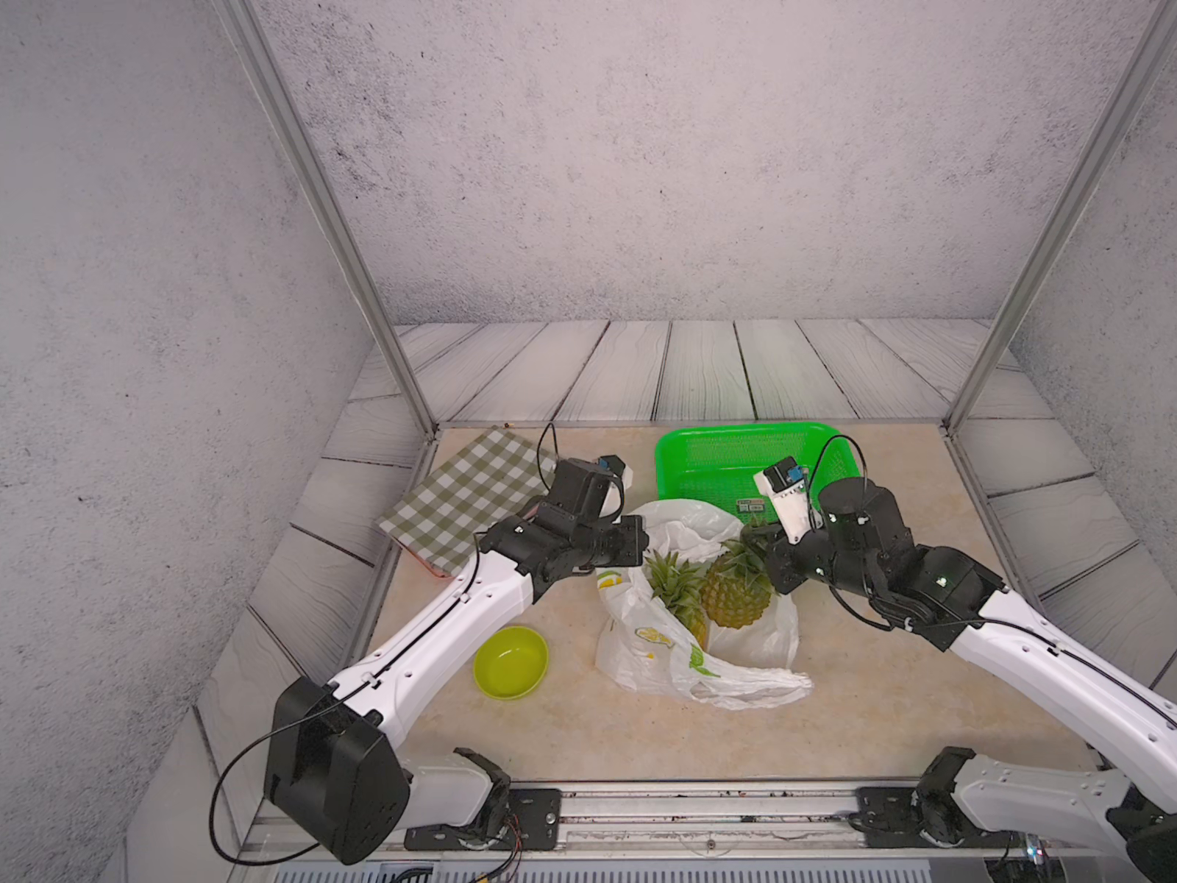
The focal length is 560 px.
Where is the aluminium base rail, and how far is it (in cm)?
(890, 816), 74.5 cm
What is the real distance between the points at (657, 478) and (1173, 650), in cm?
77.9
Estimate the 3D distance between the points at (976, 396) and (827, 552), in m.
0.80
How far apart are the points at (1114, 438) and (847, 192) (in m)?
0.56
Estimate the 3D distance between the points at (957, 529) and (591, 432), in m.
0.77
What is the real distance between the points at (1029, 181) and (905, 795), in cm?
94.7
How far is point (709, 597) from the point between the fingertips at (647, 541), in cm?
11.8
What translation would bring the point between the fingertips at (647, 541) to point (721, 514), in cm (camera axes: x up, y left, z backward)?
3.2, -11.4, -6.6
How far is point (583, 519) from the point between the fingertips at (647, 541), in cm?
19.6
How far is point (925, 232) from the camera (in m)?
0.95
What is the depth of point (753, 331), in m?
1.10
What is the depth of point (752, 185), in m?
0.89
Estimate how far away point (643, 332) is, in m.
1.10
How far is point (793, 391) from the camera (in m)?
1.22
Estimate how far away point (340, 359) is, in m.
0.96
